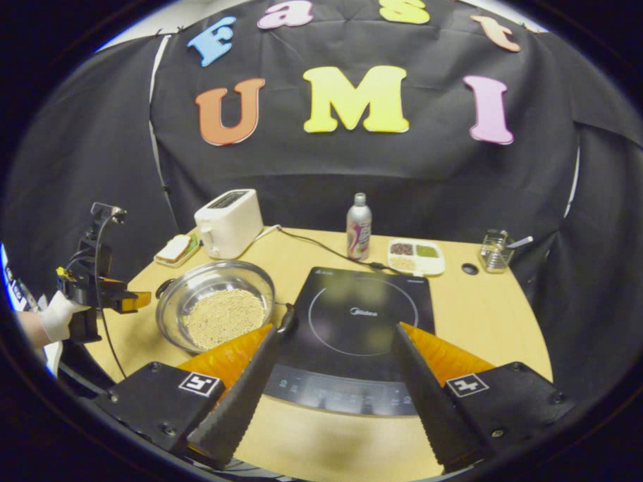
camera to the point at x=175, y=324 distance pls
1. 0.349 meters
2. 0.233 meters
1
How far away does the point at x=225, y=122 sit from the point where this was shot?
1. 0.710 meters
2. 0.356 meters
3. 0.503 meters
1
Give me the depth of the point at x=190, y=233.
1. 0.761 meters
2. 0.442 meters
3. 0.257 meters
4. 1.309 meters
1
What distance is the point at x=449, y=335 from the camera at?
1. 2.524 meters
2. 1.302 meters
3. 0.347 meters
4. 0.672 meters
3
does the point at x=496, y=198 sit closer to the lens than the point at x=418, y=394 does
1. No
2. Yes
1
